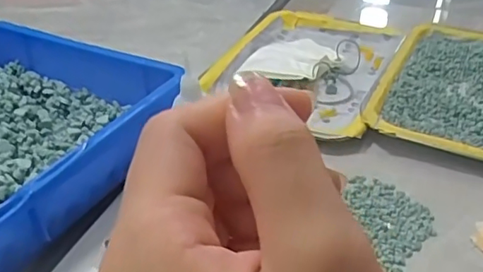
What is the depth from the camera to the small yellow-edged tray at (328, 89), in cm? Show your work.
Opposite edges: (205, 69), (364, 133)
True size across the line of sight ~ 19.1 cm
Size in the image = sqrt((364 - 205)**2 + (133 - 69)**2) = 171 px
Focal length ~ 550 px
Depth = focal length * true size / size in the image = 550 * 19.1 / 171 = 61.4 cm
